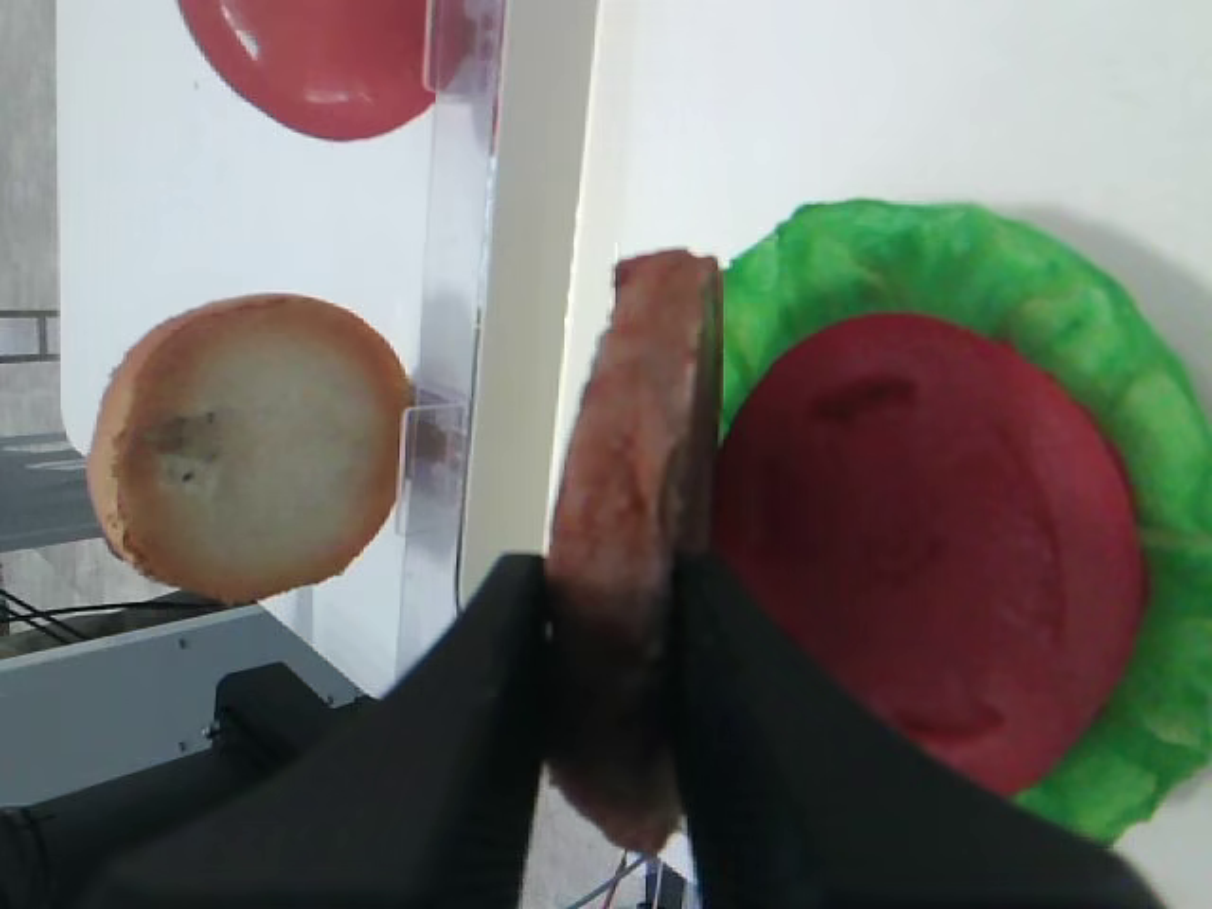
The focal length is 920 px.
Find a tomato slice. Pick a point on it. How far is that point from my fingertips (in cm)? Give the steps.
Where the fingertips would meet: pixel (608, 614), depth: about 12.2 cm
Tomato slice: pixel (923, 506), depth: about 15.7 cm
Forward = object depth - fingertip depth = 15.7 - 12.2 = 3.5 cm
Right of the fingertips: about 5.3 cm
Down from the fingertips: about -1.1 cm
Distance = sqrt(forward^2 + right^2 + down^2) = sqrt(3.5^2 + 5.3^2 + (-1.1)^2) = 6.4 cm
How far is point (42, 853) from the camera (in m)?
0.340
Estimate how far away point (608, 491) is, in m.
0.107
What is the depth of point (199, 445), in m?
0.256
